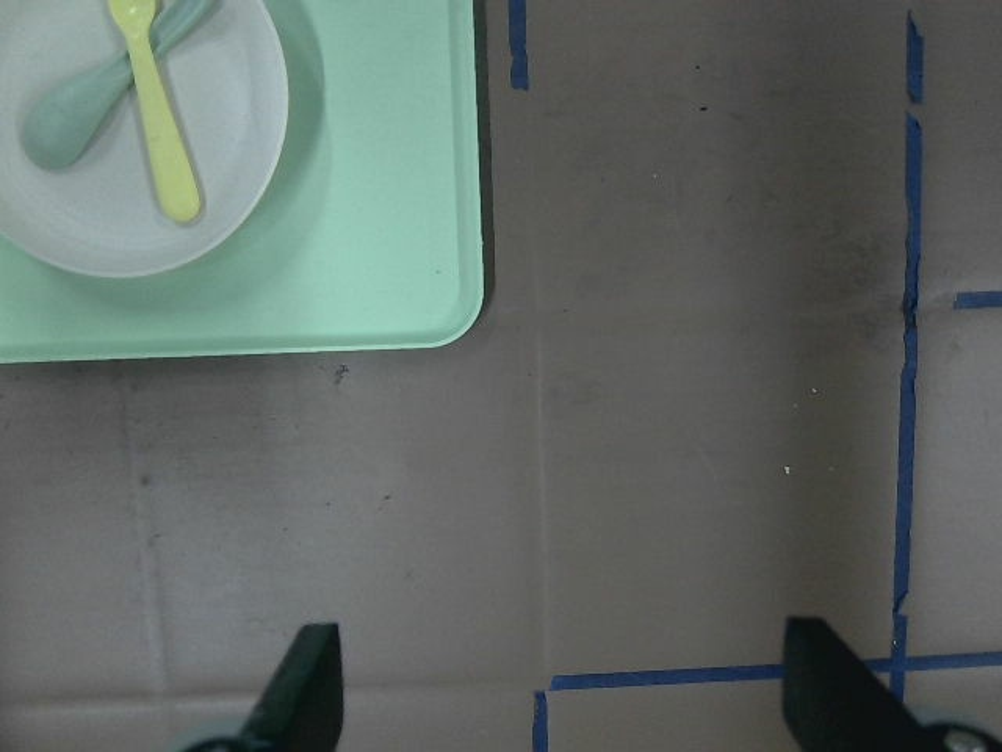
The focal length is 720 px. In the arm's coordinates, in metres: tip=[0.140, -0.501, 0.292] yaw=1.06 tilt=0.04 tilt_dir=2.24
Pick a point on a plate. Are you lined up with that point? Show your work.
Plate: at (88, 218)
Spot straight below the gripper: (519, 441)
Gap right in the image ≈ -0.253 m
Gap up in the image ≈ 0.138 m
Image right, in the arm's axes = (cos(yaw), sin(yaw)) = (cos(1.06), sin(1.06)) = (0.489, 0.872)
Image up, in the arm's axes = (-sin(yaw), cos(yaw)) = (-0.872, 0.489)
Move = gap right × image right + gap up × image up = -0.253 × (0.489, 0.872) + 0.138 × (-0.872, 0.489) = (-0.244, -0.153) m
Goal = tip + move = (0.140, -0.501) + (-0.244, -0.153) = (-0.104, -0.654) m
Distance to move = √((-0.244)² + (-0.153)²) = 0.288 m
Lined up (within 0.02 m)? 0.288 ≥ 0.02, so no
